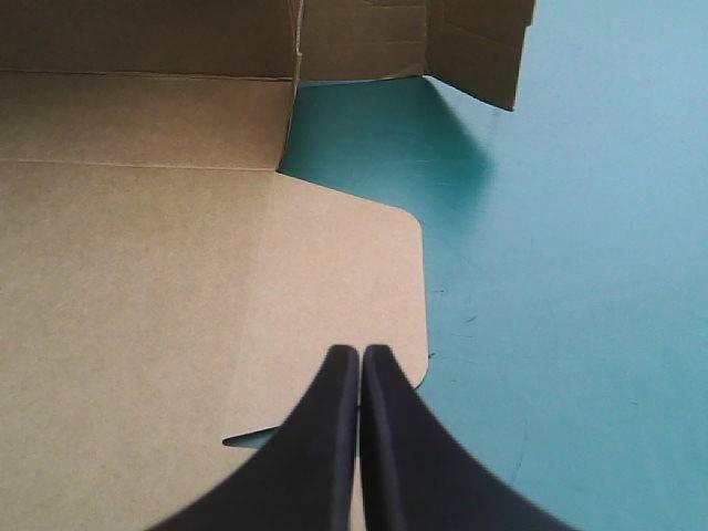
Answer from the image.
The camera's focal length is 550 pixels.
<question>If you measured from the camera, would the lid @ (166, 277) or pixel (594, 201) be closer?</question>
<answer>the lid @ (166, 277)</answer>
<question>Camera-to-pixel (613, 251) range?</question>
<answer>roughly 33.5 centimeters</answer>
<question>i need the depth for pixel (141, 394)</question>
<answer>roughly 26.8 centimeters</answer>
<question>Please report the distance between the lens and pixel (649, 336).</question>
<answer>roughly 30.1 centimeters</answer>
<question>What's the camera's distance to pixel (409, 76)?</question>
<answer>roughly 43.5 centimeters</answer>
<question>which of pixel (480, 412) and pixel (256, 502) does the camera see from farther away</question>
<answer>pixel (480, 412)</answer>
<question>Estimate the real-world distance between the lid @ (166, 277) and pixel (480, 412).</question>
<answer>roughly 18.4 centimeters</answer>
<question>Please compute the straight-line distance between pixel (141, 394) and pixel (613, 251).</question>
<answer>roughly 27.9 centimeters</answer>
